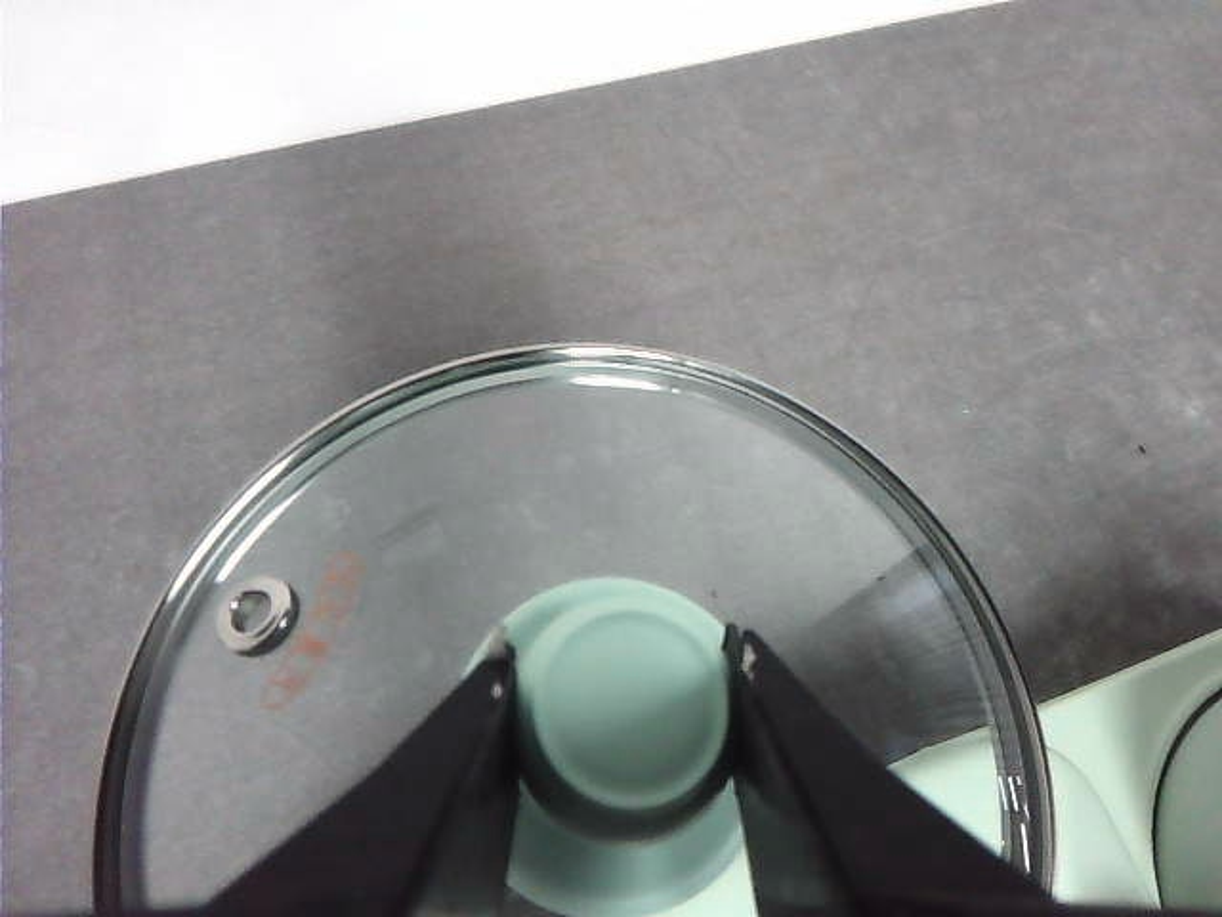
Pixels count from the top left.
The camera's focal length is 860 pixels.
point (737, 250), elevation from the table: 0.0 cm.
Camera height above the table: 35.4 cm.
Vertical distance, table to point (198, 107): 3.7 cm.
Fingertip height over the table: 23.0 cm.
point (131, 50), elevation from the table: 7.5 cm.
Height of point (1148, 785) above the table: 5.7 cm.
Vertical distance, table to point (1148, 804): 5.7 cm.
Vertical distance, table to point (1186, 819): 6.6 cm.
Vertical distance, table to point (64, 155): 2.5 cm.
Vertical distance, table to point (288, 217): 0.0 cm.
